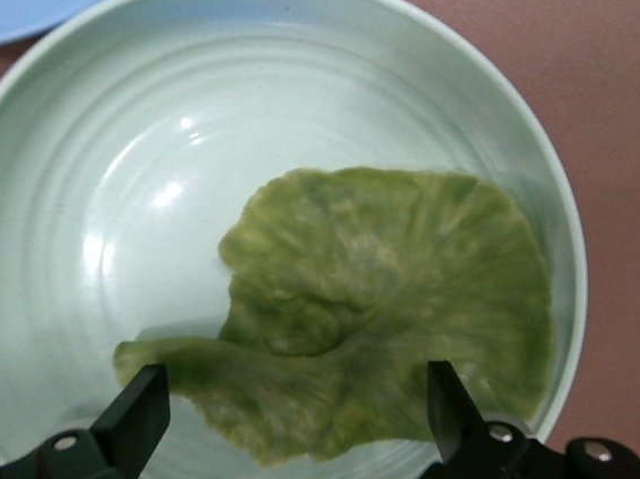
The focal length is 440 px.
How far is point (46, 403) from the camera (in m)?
0.149
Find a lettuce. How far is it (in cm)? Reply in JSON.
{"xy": [383, 297], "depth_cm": 14.9}
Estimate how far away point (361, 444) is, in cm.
15.5
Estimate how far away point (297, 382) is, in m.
0.143
